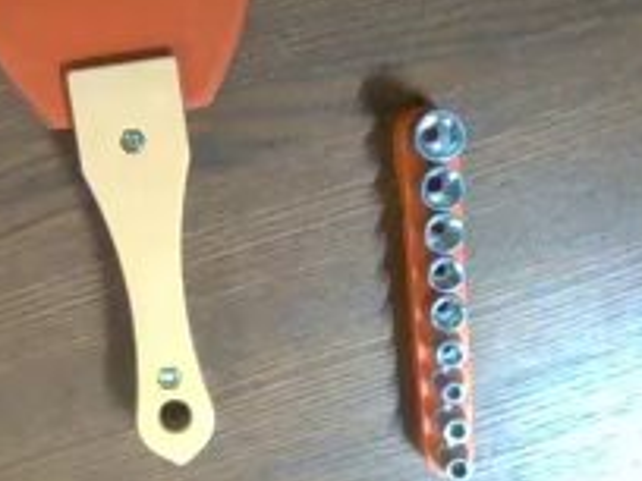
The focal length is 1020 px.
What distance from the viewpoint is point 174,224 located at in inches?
12.51

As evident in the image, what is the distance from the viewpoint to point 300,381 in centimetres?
35.0

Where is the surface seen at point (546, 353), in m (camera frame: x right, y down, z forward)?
(0.073, 0.037, 0.364)

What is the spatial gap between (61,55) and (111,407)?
0.387 ft

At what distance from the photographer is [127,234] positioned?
316 mm

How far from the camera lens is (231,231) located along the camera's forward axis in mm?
337

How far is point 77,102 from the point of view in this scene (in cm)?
30.5

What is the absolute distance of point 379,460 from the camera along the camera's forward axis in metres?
0.360

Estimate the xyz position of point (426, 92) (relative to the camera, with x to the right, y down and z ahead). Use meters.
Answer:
(0.033, -0.049, 0.341)

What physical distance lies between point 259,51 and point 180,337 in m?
0.095

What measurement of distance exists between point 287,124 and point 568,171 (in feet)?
0.311

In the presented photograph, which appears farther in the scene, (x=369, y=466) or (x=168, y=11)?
(x=369, y=466)

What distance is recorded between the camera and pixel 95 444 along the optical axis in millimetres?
342

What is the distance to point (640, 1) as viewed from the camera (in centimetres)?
34.8

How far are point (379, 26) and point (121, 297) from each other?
4.81 inches

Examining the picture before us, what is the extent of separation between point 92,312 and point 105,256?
0.019m

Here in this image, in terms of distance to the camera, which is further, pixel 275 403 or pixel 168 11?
pixel 275 403

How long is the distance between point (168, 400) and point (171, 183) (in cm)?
7.1

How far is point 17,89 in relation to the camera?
308 millimetres

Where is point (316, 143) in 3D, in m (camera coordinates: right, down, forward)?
(-0.003, -0.032, 0.337)
